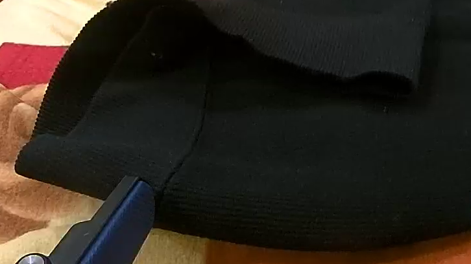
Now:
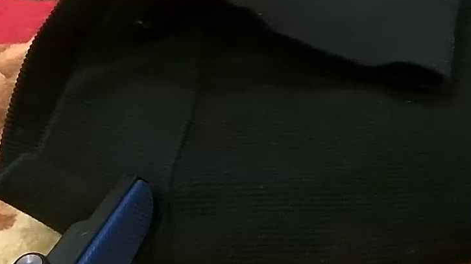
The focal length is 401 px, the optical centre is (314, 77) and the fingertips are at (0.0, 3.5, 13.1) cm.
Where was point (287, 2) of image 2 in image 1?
[275, 33]
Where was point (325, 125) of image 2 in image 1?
[313, 131]
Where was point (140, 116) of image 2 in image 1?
[155, 133]
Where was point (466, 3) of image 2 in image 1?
[437, 23]
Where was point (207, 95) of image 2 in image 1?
[214, 111]
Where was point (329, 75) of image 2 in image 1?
[316, 90]
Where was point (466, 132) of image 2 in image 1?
[440, 129]
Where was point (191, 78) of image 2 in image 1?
[200, 99]
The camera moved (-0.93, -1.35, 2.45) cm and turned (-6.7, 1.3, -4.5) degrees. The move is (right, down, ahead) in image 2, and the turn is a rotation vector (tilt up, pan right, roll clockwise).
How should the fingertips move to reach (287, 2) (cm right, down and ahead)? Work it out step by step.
In image 1: (275, 33)
Lens distortion: small
With the camera's turn undone = (275, 33) rotated by (6.7, -1.3, 4.5) degrees = (270, -19)
Parallax in y = -19 - 2 = -21 px
Pixels from centre = -19 - 77 = -96 px
Depth = (focal length × move down - pixels from centre × move ahead) / parallax = (401 × (-1.35) - (-96) × 2.45) / (-21) = (-541.35 - (-235.2)) / (-21) = -306.15 / (-21) = 14.6 cm
Right of the camera = (x - centre x) × depth / focal length = (287 - 314) × 14.6 / 401 = -1.0 cm
Down from the camera = (y - centre y) × depth / focal length = (2 - 77) × 14.6 / 401 = -2.7 cm
From the fingertips = (right, down, depth) - fingertips = (-1.0, -2.7, 14.6) - (0.0, 3.5, 13.1) = (-1.0, -6.2, 1.5) cm
Between the fingers? no
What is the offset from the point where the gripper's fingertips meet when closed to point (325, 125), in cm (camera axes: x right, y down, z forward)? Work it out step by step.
In image 1: (313, 131)
Lens distortion: small
With the camera's turn undone = (313, 131) rotated by (6.7, -1.3, 4.5) degrees = (302, 83)
Parallax in y = 83 - 125 = -42 px
Pixels from centre = 83 - 77 = 6 px
Depth = (focal length × move down - pixels from centre × move ahead) / parallax = (401 × (-1.35) - 6 × 2.45) / (-42) = (-541.35 - 14.7) / (-42) = -556.05 / (-42) = 13.2 cm
Right of the camera = (x - centre x) × depth / focal length = (325 - 314) × 13.2 / 401 = 0.4 cm
Down from the camera = (y - centre y) × depth / focal length = (125 - 77) × 13.2 / 401 = 1.6 cm
From the fingertips = (right, down, depth) - fingertips = (0.4, 1.6, 13.2) - (0.0, 3.5, 13.1) = (0.4, -1.9, 0.1) cm
Between the fingers? maybe
